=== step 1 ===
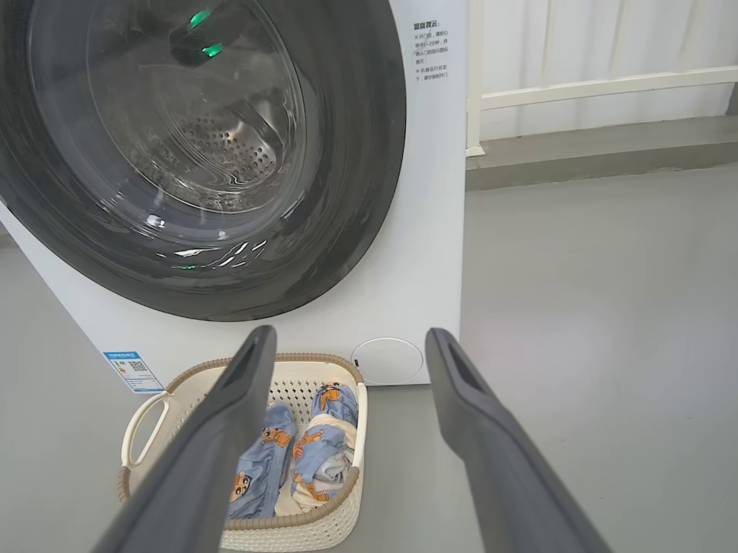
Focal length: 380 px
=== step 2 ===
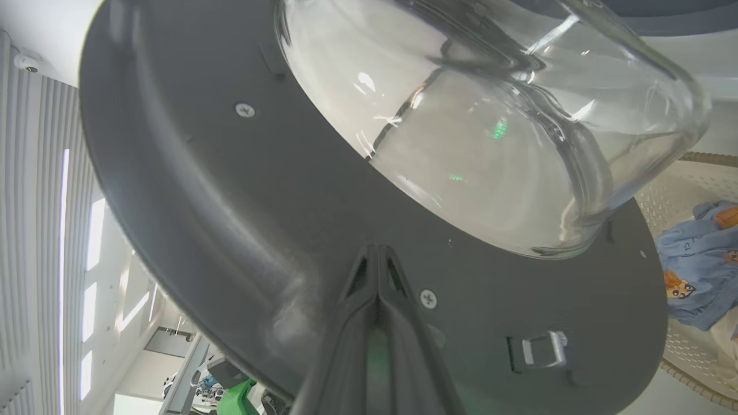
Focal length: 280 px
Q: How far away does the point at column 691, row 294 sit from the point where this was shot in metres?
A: 0.354
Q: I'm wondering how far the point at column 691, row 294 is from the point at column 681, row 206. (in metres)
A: 0.134
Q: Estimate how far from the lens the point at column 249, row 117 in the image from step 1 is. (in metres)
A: 0.420
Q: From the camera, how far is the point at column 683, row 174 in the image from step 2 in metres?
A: 0.383
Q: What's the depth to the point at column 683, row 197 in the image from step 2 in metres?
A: 0.401
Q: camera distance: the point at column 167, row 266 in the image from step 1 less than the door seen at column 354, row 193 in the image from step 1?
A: nope
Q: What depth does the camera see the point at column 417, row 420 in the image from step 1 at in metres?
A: 0.580
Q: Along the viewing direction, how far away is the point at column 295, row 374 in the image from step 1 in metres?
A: 0.546
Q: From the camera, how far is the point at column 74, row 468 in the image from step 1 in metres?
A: 0.571
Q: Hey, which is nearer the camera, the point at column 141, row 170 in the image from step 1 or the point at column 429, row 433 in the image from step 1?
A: point at column 141, row 170 in the image from step 1
